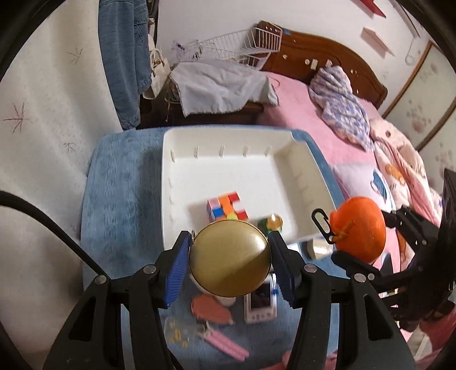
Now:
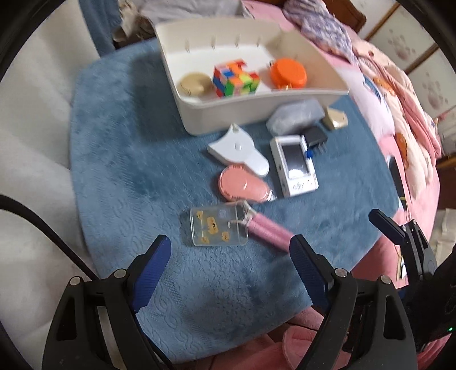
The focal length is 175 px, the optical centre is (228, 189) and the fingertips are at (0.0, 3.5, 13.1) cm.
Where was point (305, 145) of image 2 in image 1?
[273, 284]
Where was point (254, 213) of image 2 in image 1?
[212, 331]
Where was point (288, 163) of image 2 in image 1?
[252, 300]
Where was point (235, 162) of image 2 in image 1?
[207, 292]
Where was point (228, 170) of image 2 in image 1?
[200, 297]
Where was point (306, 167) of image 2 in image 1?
[269, 301]
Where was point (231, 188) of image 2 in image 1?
[199, 311]
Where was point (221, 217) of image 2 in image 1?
[184, 333]
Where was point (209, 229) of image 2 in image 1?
[175, 335]
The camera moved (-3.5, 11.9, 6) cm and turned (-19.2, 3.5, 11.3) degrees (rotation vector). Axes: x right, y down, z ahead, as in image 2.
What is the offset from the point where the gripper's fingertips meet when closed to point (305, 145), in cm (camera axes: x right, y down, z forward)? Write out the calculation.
Match in image 1: (273, 284)
Lens distortion: too large to triangulate
Estimated depth ≈ 24.6 cm
Right of the camera ≈ 11.8 cm
Down from the camera ≈ -6.8 cm
From the fingertips = (right, down, depth) - fingertips = (11.8, -6.8, 24.6) - (0.0, 3.5, 13.1) = (11.8, -10.3, 11.5) cm
Between the fingers? no
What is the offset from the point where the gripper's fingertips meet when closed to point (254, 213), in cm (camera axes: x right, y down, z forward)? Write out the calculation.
Match in image 1: (212, 331)
Lens distortion: too large to triangulate
Estimated depth ≈ 21.6 cm
Right of the camera = (x - centre x) × depth / focal length = (254 - 228) × 21.6 / 175 = 3.2 cm
Down from the camera = (y - centre y) × depth / focal length = (213 - 189) × 21.6 / 175 = 3.0 cm
From the fingertips = (right, down, depth) - fingertips = (3.2, 3.0, 21.6) - (0.0, 3.5, 13.1) = (3.2, -0.5, 8.5) cm
Between the fingers? no
